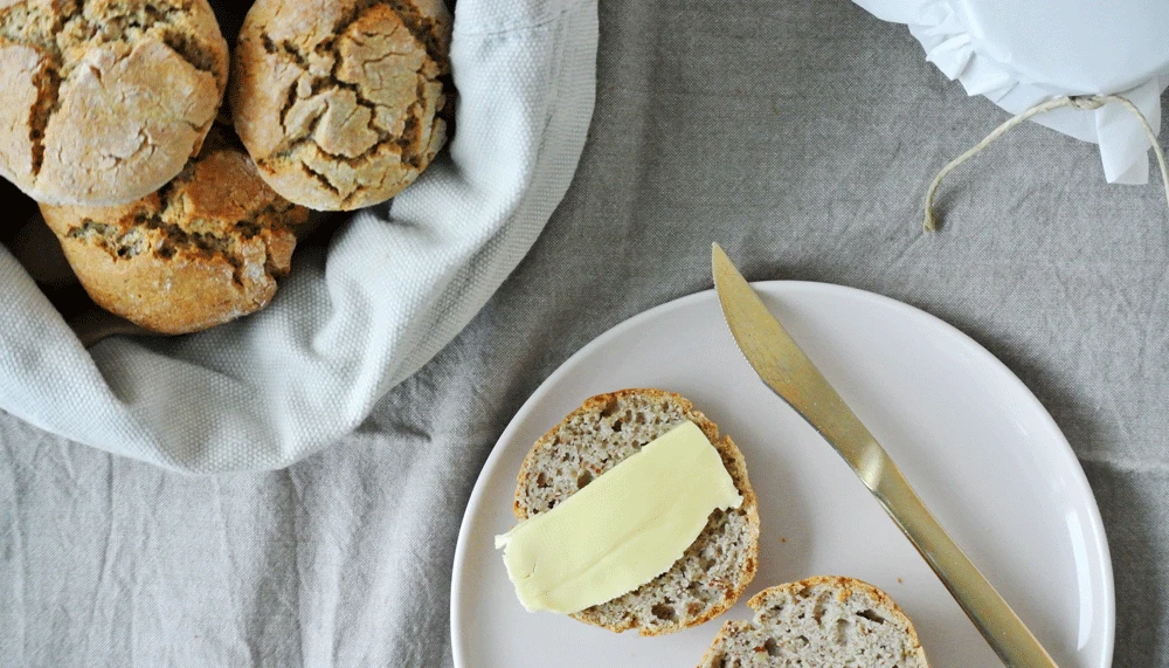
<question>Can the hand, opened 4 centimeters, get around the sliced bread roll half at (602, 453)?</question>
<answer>Nope.</answer>
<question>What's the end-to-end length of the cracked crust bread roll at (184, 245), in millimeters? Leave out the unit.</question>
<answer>71</answer>
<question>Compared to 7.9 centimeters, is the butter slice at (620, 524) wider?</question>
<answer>Nope.</answer>
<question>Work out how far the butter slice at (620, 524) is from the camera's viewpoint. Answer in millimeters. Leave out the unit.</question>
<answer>426</answer>
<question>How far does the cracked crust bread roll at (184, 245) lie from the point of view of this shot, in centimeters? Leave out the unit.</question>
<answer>38.7</answer>
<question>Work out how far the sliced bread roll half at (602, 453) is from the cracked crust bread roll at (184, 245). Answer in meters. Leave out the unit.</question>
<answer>0.149</answer>
